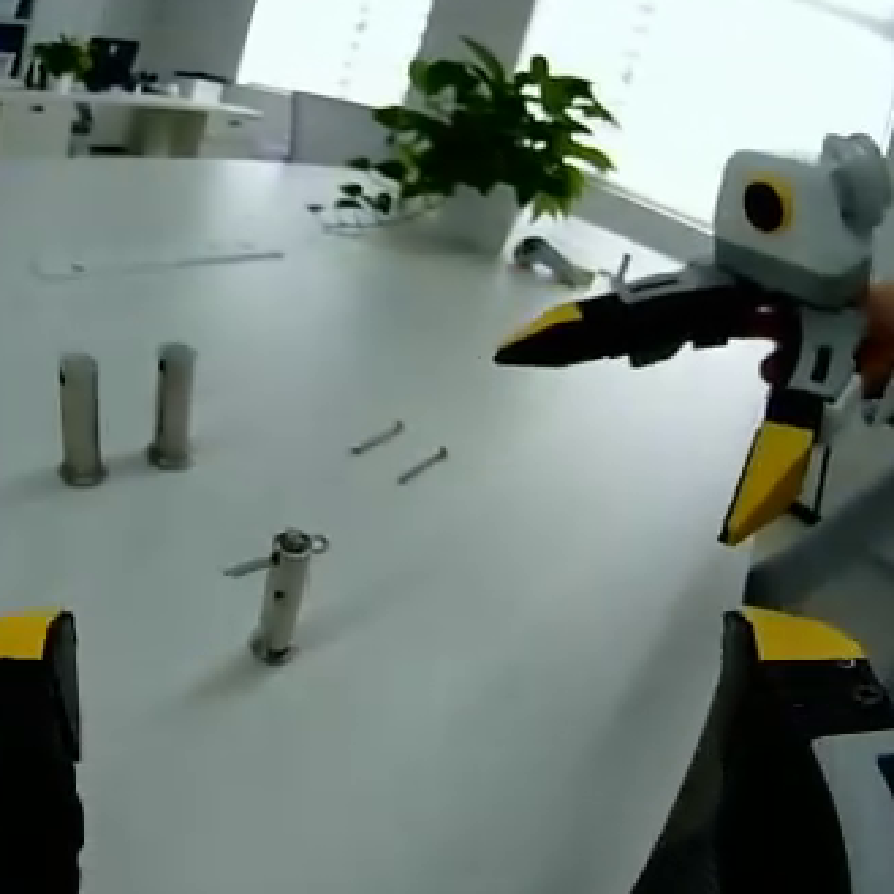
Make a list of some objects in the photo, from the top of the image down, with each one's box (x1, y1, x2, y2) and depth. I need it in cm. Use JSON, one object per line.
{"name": "green potted plant", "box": [30, 35, 92, 92], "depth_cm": 248.2}
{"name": "green potted plant", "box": [337, 38, 614, 253], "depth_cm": 87.9}
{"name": "silver metal cylinder", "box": [147, 342, 196, 470], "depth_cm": 28.6}
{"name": "silver metal cylinder", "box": [60, 353, 106, 486], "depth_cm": 25.1}
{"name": "silver metal cylinder", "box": [250, 530, 323, 666], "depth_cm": 18.0}

